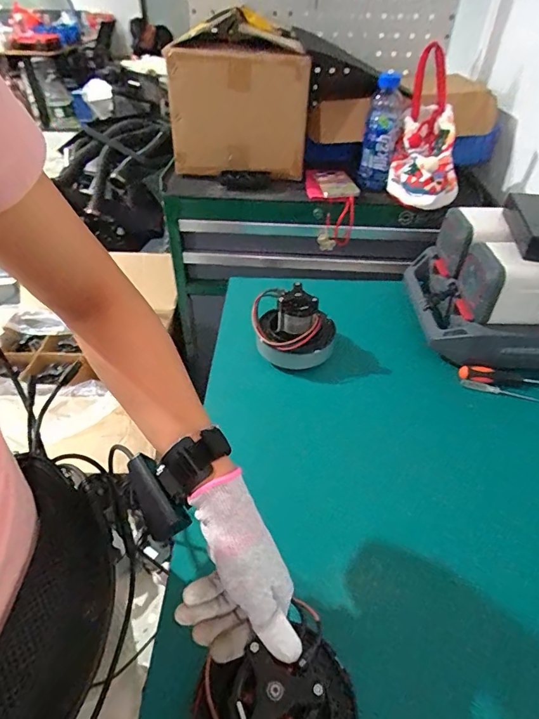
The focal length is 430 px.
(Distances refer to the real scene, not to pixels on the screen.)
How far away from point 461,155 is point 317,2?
485 millimetres

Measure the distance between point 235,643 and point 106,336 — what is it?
25.3 cm

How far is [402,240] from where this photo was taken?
89.7cm

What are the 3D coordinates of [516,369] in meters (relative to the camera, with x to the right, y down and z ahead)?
(0.387, 0.016, 0.677)

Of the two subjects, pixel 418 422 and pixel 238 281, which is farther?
pixel 238 281

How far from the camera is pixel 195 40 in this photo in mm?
851

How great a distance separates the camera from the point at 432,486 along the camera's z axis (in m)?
0.699

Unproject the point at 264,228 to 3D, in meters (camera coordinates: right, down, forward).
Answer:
(-0.010, -0.285, 0.941)

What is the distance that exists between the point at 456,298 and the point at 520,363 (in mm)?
142

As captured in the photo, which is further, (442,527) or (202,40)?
(202,40)

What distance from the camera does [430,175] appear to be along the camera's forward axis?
80.9 centimetres

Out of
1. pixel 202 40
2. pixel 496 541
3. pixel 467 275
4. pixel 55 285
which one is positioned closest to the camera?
pixel 55 285

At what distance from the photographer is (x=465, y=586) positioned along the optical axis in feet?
2.067

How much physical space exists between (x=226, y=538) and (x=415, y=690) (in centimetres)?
45.5

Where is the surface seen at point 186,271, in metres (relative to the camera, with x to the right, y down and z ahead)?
(-0.195, -0.207, 1.011)

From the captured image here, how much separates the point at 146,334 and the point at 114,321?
2.6 centimetres

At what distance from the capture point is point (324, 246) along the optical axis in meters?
0.938

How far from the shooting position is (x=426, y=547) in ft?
2.233

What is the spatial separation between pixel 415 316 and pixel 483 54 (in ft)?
2.548

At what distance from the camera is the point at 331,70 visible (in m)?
0.980

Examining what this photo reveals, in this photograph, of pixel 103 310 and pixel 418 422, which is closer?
pixel 103 310

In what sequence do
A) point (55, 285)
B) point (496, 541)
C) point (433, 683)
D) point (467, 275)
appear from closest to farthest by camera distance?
point (55, 285) → point (433, 683) → point (496, 541) → point (467, 275)

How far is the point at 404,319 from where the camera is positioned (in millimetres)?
758
